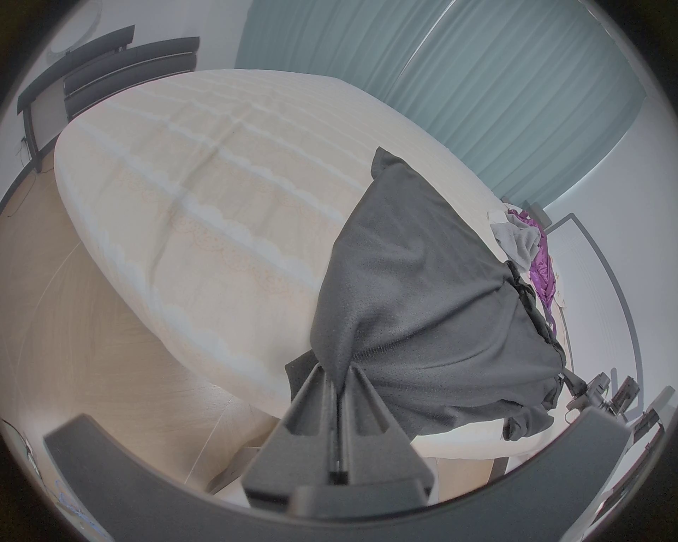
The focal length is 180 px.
The camera is separated from pixel column 194, row 189 by 0.124m.
In the comparison between pixel column 202, row 314 and pixel column 331, row 261, the closer to the camera is pixel column 202, row 314.
Pixel column 412, row 275 and pixel column 230, row 285 differ in depth, and the closer of them is pixel column 230, row 285.
The z-distance from the camera to pixel column 319, row 273 is 0.142m.
